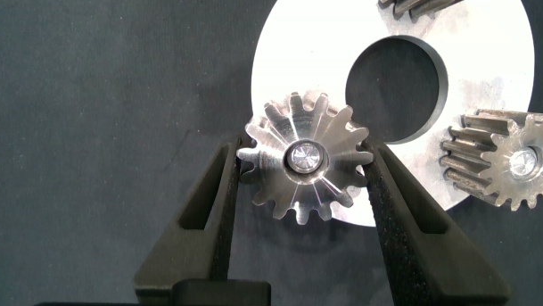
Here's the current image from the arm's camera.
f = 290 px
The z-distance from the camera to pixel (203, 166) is 14.5 centimetres.
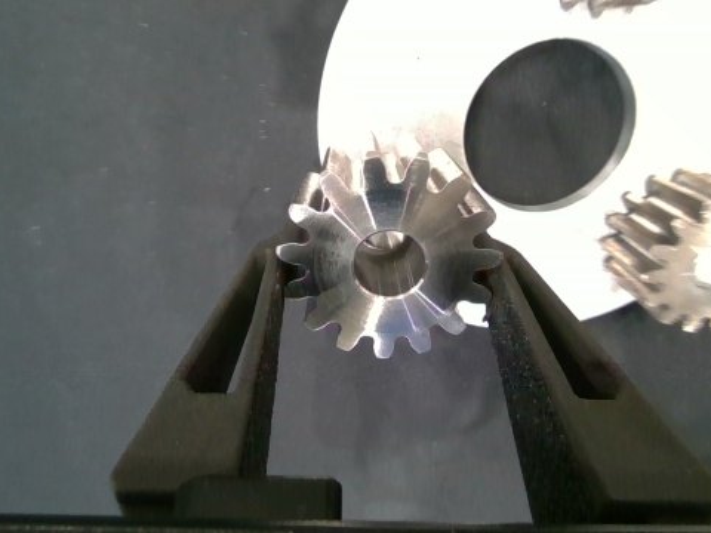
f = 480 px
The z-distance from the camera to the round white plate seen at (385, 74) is 14.3 centimetres.
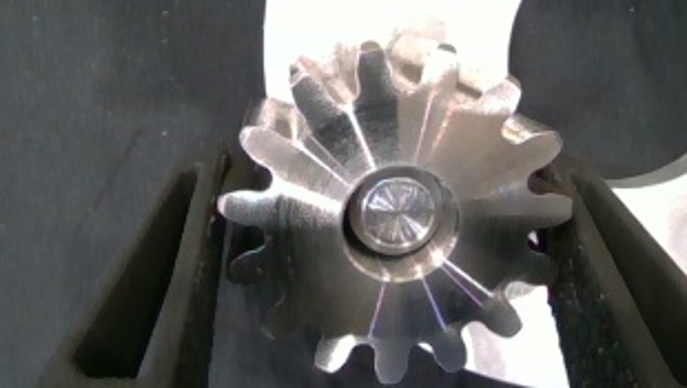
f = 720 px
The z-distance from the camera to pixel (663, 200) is 14.4 centimetres.
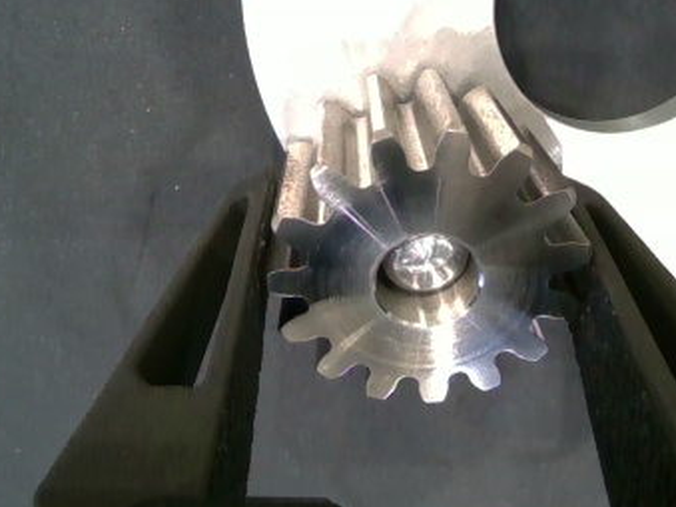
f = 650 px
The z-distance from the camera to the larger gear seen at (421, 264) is 10.7 centimetres.
